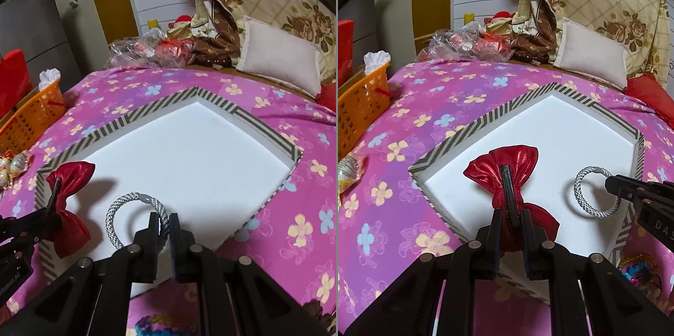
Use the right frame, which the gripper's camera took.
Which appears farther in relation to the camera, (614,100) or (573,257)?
(614,100)

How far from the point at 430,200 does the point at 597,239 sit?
18.6cm

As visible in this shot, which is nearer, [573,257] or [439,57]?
[573,257]

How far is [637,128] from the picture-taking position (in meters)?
0.305

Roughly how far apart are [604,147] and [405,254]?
331 mm

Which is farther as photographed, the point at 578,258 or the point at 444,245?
the point at 444,245

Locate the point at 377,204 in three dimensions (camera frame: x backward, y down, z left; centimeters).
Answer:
(-16.3, 4.8, 18.1)

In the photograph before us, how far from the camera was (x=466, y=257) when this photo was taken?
67mm

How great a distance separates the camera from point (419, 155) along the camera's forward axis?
8.27 inches

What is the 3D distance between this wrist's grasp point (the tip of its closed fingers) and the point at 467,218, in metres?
0.057

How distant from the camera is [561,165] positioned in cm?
20.9

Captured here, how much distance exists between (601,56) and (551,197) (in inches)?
32.15

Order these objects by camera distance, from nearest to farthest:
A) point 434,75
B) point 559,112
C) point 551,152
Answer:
point 551,152 < point 559,112 < point 434,75

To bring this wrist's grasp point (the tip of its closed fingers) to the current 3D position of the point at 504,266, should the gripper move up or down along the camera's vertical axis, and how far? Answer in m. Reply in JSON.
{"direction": "down", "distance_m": 0.056}

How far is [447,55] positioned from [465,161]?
594 millimetres

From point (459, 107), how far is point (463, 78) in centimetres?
16.3

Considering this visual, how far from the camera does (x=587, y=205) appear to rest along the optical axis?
13.9 centimetres

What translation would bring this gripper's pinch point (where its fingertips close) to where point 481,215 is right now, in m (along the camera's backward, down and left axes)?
(-0.035, 0.012, 0.031)

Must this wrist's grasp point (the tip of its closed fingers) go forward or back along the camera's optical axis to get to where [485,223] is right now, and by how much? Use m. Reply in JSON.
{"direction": "forward", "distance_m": 0.029}

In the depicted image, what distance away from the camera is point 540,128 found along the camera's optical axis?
0.252m

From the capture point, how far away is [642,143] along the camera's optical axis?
0.209 metres

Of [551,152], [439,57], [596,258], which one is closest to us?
[596,258]

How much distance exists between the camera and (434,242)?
0.144 m

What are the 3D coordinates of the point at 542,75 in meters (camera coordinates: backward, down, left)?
(-0.427, -0.288, -0.109)

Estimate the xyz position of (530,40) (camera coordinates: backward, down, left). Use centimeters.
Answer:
(-56.9, -60.6, -10.6)

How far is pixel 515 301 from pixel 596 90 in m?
0.531

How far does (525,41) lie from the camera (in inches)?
22.49
